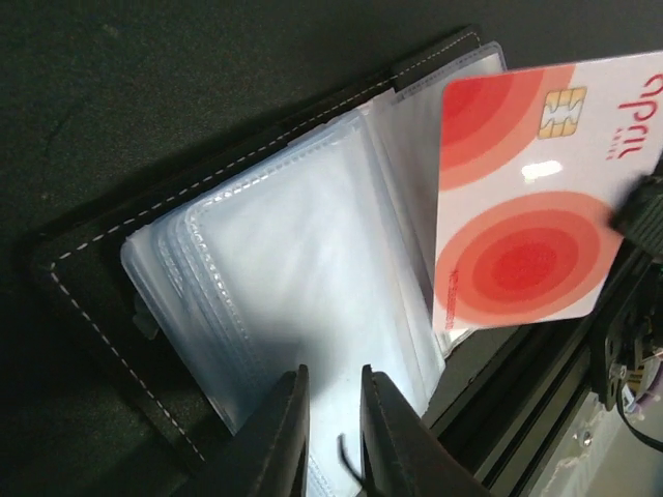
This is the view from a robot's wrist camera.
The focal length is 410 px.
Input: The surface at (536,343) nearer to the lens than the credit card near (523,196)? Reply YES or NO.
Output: NO
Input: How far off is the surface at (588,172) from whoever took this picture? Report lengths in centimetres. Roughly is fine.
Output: roughly 10 centimetres
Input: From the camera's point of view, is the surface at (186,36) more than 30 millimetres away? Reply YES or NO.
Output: YES
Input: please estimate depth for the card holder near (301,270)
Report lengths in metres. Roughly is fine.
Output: roughly 0.09 metres
